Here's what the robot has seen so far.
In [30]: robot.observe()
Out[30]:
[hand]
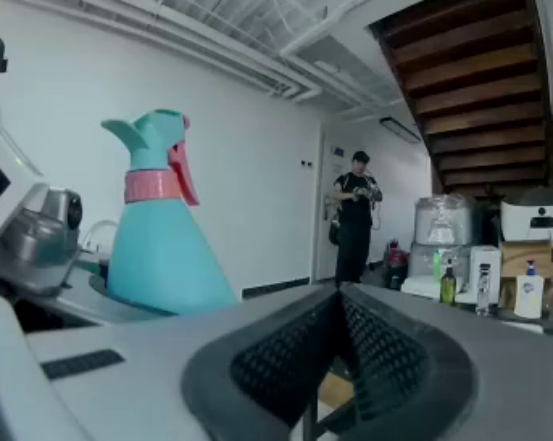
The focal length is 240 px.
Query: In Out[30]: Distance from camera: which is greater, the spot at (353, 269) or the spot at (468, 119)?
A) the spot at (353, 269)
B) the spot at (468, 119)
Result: A
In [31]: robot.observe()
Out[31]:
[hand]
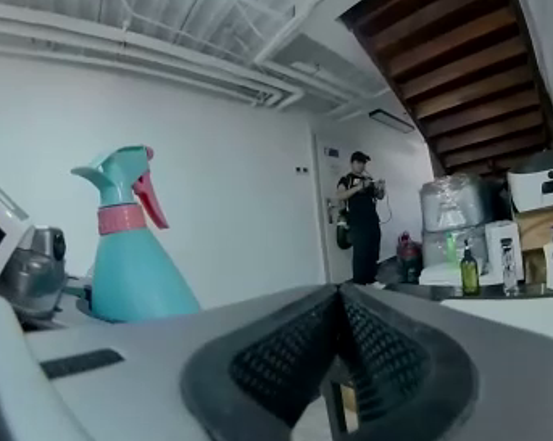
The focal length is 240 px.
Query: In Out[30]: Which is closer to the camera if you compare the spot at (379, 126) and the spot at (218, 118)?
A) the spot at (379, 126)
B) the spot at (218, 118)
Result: B
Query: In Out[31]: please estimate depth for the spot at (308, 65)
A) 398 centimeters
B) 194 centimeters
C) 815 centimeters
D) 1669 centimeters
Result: B
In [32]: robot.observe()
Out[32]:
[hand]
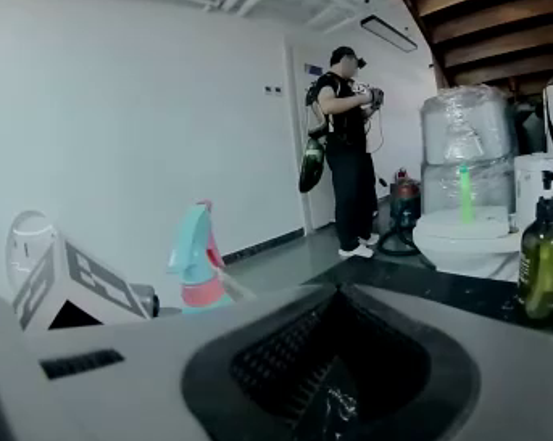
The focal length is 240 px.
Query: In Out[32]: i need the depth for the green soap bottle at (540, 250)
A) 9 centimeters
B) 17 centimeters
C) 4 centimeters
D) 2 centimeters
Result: B
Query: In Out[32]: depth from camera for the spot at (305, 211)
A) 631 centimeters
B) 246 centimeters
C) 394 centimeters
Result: B
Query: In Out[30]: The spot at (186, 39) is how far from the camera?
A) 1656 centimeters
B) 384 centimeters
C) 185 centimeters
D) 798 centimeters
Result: C
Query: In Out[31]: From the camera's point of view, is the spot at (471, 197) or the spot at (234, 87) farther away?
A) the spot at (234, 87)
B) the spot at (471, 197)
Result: A
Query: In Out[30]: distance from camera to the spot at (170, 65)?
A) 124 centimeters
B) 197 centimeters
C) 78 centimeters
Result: B
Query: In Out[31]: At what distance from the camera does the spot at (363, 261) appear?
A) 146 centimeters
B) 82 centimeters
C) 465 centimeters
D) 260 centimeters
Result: D
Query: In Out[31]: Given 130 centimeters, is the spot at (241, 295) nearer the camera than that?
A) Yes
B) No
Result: B
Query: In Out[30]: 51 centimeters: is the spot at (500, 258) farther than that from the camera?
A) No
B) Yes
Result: B
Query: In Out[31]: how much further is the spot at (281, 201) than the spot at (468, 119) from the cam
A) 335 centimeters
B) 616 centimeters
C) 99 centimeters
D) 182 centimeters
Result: C
